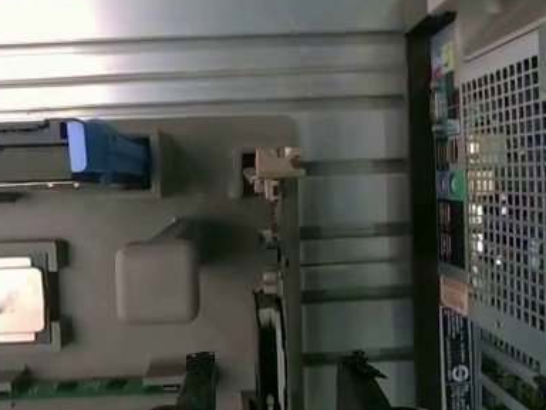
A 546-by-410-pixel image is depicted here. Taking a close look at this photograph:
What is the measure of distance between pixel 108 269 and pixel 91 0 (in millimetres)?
164

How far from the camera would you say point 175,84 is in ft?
1.118

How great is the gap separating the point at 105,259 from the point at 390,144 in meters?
0.188

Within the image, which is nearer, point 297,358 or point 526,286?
point 526,286

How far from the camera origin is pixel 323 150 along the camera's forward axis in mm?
349

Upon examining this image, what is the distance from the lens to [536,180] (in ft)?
0.738

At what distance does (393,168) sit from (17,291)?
236 millimetres

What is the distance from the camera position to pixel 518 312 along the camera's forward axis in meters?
0.248

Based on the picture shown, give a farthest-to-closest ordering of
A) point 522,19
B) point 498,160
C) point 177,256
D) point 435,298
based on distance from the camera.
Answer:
point 435,298, point 498,160, point 522,19, point 177,256

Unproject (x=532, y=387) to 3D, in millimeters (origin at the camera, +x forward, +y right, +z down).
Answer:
(244, 112, 79)

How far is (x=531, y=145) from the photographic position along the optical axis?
232 mm

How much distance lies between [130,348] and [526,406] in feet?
0.716

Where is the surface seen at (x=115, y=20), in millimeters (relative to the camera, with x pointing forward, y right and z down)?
(336, -96, -112)

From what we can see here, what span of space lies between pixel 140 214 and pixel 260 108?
0.098m

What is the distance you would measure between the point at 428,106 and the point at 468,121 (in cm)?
4.8

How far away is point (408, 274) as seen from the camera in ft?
1.166

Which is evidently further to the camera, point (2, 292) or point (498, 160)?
point (2, 292)

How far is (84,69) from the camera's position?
0.337 meters

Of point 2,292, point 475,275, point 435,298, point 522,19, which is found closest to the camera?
point 522,19

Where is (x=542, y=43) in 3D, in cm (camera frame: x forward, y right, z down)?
(19.7, 9.4, -5.6)

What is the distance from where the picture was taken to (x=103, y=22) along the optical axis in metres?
0.336

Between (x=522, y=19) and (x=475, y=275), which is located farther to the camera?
(x=475, y=275)

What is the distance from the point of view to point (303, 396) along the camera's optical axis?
354 mm
